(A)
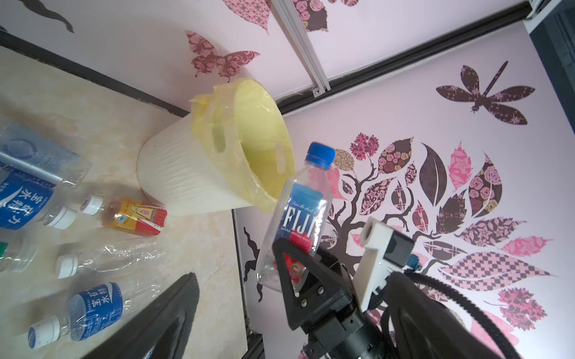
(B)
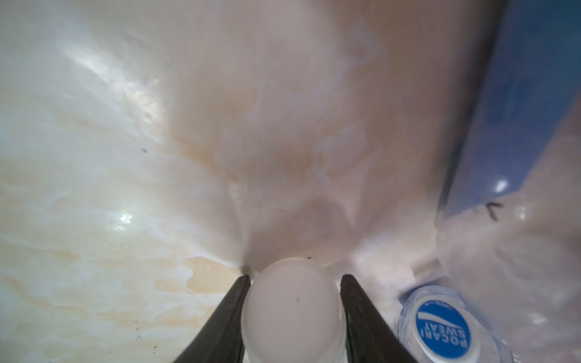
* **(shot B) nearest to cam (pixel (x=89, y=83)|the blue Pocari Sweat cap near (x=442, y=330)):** pixel (x=89, y=83)
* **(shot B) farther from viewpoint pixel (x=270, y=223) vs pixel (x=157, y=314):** pixel (x=157, y=314)
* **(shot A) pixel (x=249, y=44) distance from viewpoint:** 19.5in
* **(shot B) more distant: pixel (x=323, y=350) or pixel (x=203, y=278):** pixel (x=203, y=278)
